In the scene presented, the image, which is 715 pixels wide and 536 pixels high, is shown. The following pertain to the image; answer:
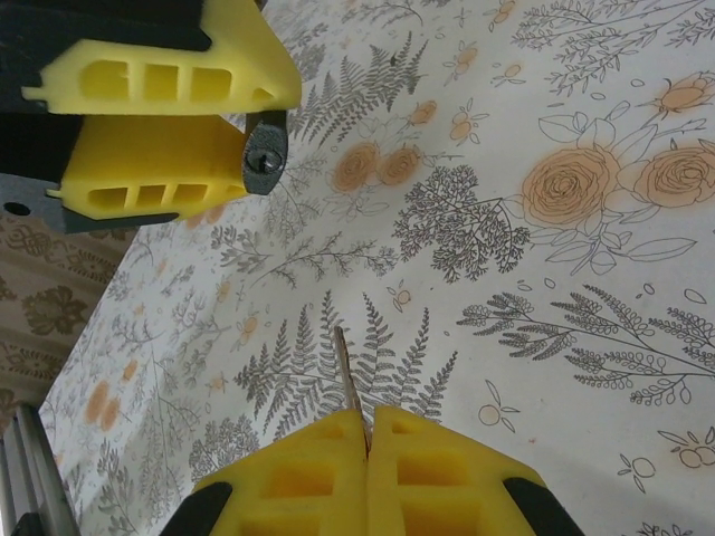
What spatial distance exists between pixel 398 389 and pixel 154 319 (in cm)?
28.7

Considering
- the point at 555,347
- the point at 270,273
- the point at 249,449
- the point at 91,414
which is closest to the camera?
the point at 555,347

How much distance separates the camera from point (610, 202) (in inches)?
6.87

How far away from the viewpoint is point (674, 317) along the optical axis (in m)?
0.14

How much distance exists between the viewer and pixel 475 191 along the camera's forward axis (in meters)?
0.22

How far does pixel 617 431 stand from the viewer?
14.1 centimetres

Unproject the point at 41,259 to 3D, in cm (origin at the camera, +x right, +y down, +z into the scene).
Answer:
(-40.4, -1.0, 54.7)

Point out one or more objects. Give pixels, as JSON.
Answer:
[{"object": "key", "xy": [348, 374]}]

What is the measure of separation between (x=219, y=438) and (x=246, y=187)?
0.19m

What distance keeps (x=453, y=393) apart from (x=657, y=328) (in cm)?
7.9

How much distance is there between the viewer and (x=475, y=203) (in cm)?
21.9

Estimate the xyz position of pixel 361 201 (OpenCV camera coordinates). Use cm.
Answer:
(0.0, -4.2, 27.8)

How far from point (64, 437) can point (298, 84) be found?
1.497ft

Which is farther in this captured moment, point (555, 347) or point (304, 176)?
point (304, 176)

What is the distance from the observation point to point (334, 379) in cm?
22.9

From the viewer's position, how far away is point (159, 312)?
40.2 cm

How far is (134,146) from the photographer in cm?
13.0

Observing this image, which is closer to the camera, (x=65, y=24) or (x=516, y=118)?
(x=65, y=24)
